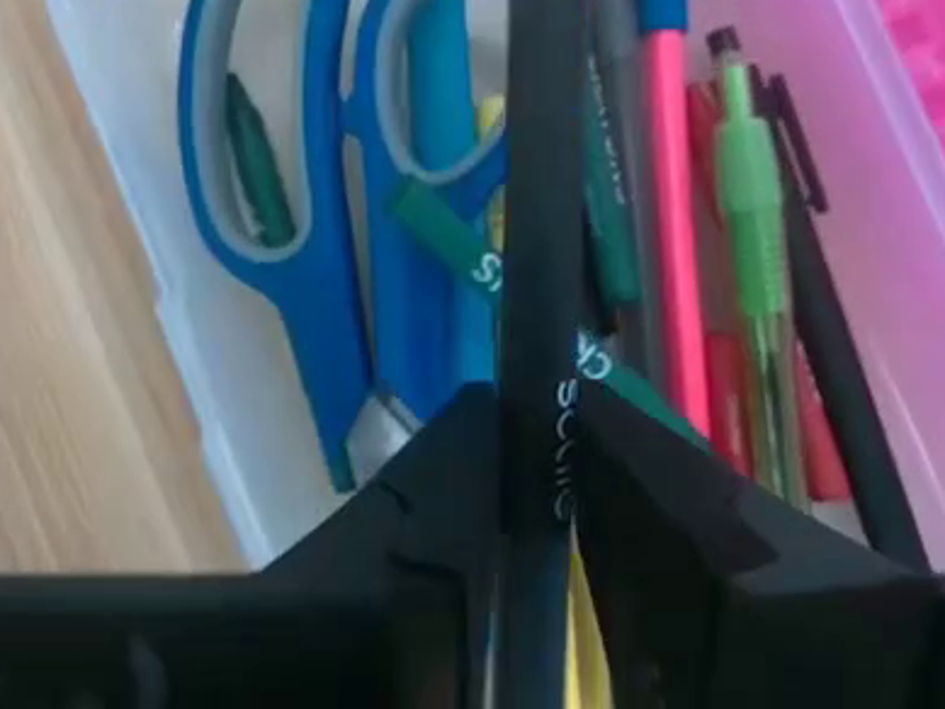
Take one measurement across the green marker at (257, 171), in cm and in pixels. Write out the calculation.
Real size ≈ 3.7 cm
Edge pixels: (228, 76), (279, 244)
Apparent size = √((279 − 228)² + (244 − 76)²) = 176 px
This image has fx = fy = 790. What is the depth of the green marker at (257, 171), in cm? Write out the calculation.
Distance from the camera = focal length × real size ÷ apparent size = 790 × 3.7 ÷ 176 = 16.6 cm
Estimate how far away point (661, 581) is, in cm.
7.0
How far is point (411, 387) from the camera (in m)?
0.147
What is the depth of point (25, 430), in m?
0.164
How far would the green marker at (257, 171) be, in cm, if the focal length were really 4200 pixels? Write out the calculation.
Distance from the camera = focal length × real size ÷ apparent size = 4200 × 3.7 ÷ 176 = 88.3 cm
